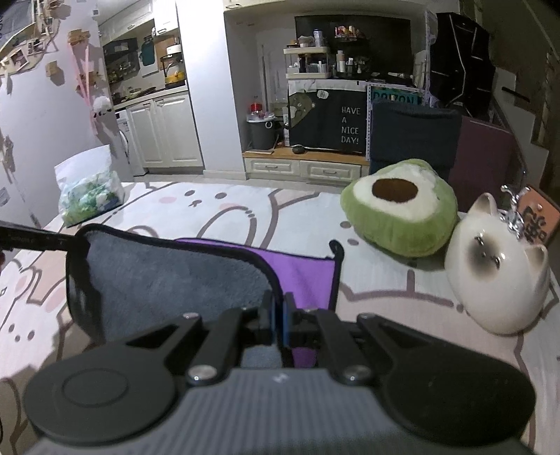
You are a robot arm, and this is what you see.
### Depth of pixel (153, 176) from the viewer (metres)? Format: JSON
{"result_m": 2.621}

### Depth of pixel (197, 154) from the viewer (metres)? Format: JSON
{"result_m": 2.333}

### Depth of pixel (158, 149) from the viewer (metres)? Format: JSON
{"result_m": 2.440}

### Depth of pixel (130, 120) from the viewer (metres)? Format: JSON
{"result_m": 2.271}

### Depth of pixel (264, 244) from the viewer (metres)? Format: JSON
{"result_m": 0.398}

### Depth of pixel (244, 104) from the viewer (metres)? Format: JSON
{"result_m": 2.012}

